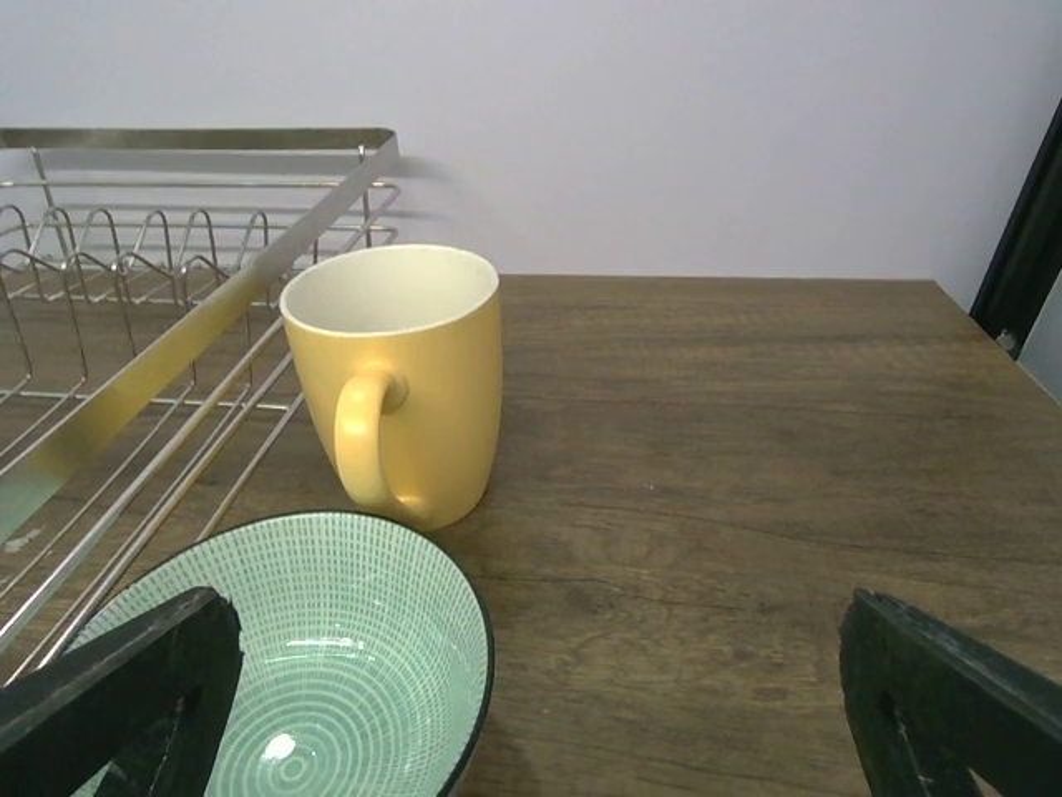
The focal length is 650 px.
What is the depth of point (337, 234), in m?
0.484
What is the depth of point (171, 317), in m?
0.443
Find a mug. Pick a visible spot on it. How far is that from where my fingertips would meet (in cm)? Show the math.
Where the fingertips would meet: at (538, 632), depth ≈ 9.5 cm
Mug: at (407, 374), depth ≈ 21.7 cm
Forward = object depth - fingertip depth = 21.7 - 9.5 = 12.2 cm
Right of the fingertips ≈ -4.2 cm
Down from the fingertips ≈ -4.2 cm
Distance = √(forward² + right² + down²) = √(12.2² + (-4.2)² + (-4.2)²) = 13.6 cm
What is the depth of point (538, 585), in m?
0.252
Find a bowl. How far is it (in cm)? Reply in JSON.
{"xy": [316, 664], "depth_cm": 20.1}
